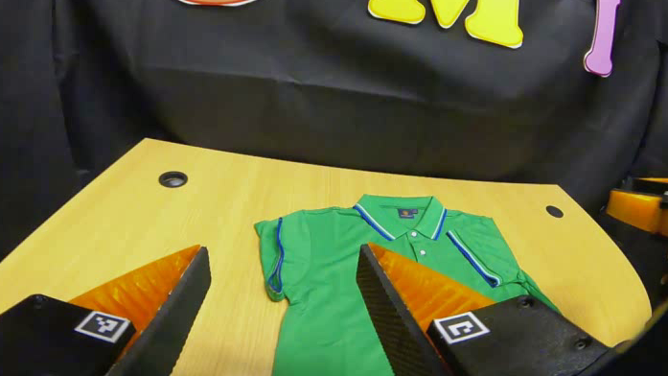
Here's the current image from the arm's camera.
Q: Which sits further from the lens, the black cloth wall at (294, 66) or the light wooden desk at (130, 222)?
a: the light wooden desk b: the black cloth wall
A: b
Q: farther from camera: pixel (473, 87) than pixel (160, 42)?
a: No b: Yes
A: b
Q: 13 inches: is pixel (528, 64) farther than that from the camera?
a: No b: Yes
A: b
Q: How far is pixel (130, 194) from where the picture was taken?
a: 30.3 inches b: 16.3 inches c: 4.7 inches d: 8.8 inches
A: b
